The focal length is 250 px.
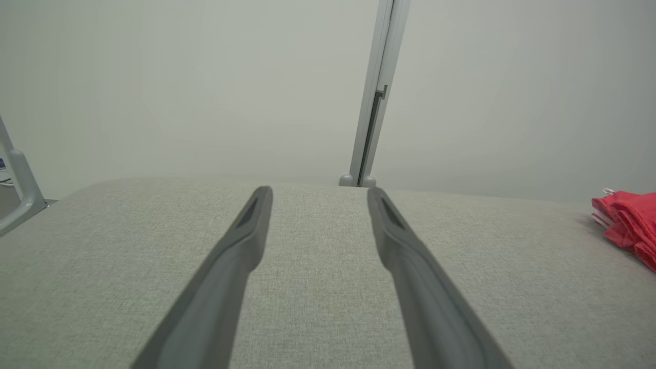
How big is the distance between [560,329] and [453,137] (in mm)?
586

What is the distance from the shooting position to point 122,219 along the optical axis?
1.022 feet

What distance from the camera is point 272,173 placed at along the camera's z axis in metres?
0.763

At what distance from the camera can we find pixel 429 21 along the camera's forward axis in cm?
59.2

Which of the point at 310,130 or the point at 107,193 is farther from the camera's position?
the point at 310,130

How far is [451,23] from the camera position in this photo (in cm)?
59.6

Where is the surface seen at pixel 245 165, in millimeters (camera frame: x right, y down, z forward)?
(-247, -28, 750)

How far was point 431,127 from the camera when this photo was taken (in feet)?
2.340

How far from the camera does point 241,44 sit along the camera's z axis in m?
0.606

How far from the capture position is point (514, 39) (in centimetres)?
61.2

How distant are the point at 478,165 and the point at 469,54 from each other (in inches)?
12.90

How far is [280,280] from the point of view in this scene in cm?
24.3

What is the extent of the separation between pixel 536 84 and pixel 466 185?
0.333 metres

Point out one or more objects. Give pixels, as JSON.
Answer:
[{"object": "garment", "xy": [633, 225]}]

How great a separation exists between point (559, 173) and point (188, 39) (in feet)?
3.739

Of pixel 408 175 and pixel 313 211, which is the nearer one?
pixel 313 211

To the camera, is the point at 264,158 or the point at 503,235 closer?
the point at 503,235

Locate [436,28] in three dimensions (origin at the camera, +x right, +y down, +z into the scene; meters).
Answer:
(0.262, -0.352, 0.601)
